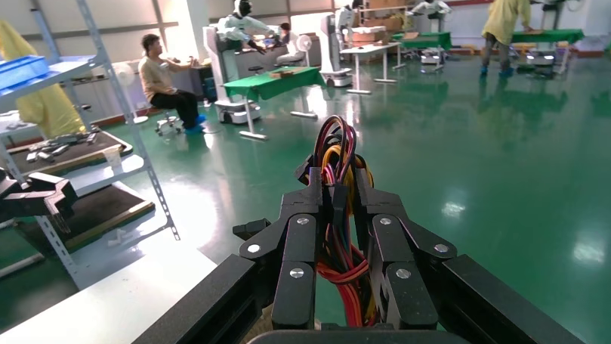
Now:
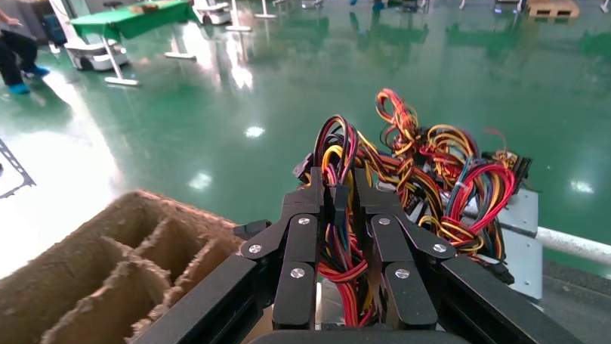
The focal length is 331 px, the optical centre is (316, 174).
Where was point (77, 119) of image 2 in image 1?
[212, 166]
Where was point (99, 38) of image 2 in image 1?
[242, 98]
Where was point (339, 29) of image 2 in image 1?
[458, 94]
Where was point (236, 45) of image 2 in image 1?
[354, 106]
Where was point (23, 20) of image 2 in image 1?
[190, 81]
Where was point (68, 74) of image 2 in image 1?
[212, 125]
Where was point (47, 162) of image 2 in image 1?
[184, 202]
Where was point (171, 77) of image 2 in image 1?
[293, 133]
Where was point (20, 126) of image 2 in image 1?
[171, 168]
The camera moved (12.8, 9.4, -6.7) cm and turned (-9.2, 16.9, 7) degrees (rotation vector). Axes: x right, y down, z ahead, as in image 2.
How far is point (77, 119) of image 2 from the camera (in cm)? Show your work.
Match in image 1: (212, 166)
Lens distortion: small
Corrected for the turn = (212, 166) rotated by (9.2, -16.9, -7) degrees = (83, 128)
Disparity in y = 128 - 119 = 9 px, too small to triangulate
Estimated depth ≈ 304.6 cm
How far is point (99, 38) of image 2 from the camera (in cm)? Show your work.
Match in image 1: (242, 98)
Lens distortion: small
Corrected for the turn = (242, 98) rotated by (9.2, -16.9, -7) degrees = (106, 43)
Disparity in x = 106 - 99 = 7 px, too small to triangulate
Estimated depth ≈ 404.7 cm
